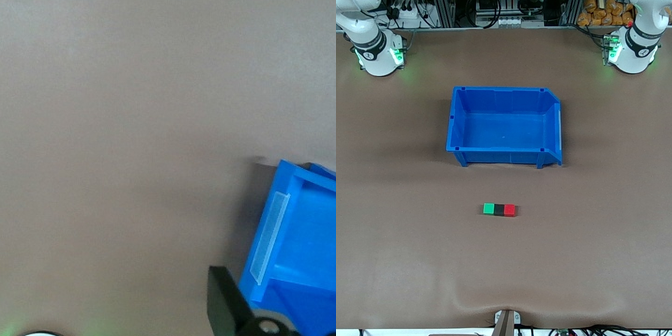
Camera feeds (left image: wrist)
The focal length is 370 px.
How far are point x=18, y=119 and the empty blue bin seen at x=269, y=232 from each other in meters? 0.445
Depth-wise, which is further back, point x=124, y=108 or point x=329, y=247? point x=329, y=247
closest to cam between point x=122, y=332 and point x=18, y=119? point x=18, y=119
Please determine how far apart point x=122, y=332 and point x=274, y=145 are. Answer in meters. 0.438
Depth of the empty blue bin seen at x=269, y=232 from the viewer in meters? 0.606
